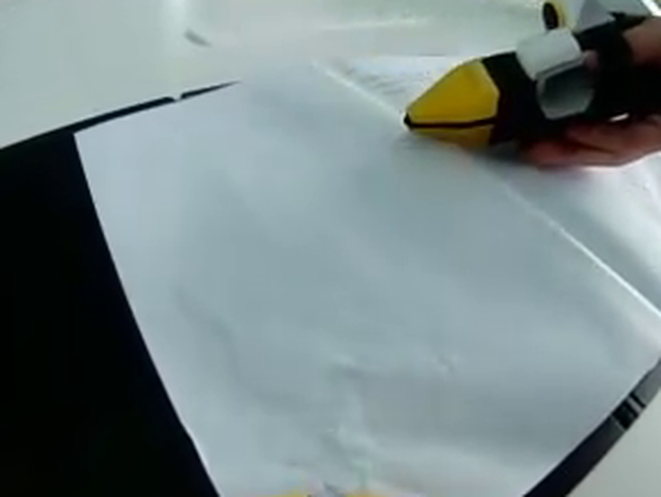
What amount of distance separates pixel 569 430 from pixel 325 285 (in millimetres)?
104

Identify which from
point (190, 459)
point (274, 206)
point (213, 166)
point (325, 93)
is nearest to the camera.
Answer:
point (190, 459)

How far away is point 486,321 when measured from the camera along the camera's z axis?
0.558ft

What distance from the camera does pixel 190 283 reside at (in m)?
0.178

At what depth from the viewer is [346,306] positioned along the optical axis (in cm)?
17.3

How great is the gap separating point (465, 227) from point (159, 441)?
0.508 ft

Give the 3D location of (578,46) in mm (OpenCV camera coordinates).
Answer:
(128, -106, 206)

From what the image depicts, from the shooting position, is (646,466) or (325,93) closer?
(646,466)

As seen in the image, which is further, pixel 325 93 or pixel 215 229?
pixel 325 93

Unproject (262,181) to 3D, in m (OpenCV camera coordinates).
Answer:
(-0.033, -0.033, 0.231)

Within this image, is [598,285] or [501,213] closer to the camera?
[598,285]

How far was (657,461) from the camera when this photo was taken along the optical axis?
0.130 m

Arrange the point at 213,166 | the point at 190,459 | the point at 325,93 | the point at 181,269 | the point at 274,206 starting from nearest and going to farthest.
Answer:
the point at 190,459 < the point at 181,269 < the point at 274,206 < the point at 213,166 < the point at 325,93

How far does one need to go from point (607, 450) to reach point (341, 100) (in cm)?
24.8

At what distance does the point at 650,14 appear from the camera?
217 mm

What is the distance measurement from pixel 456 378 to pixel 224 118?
207 mm

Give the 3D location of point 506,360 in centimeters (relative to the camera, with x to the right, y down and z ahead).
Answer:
(6.2, 3.9, 15.7)

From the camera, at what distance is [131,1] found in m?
0.592

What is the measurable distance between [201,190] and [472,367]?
14.8cm

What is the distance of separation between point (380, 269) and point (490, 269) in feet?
0.154

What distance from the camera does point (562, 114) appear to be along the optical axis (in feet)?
0.736

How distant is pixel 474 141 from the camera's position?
25.6 cm

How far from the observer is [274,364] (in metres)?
0.153
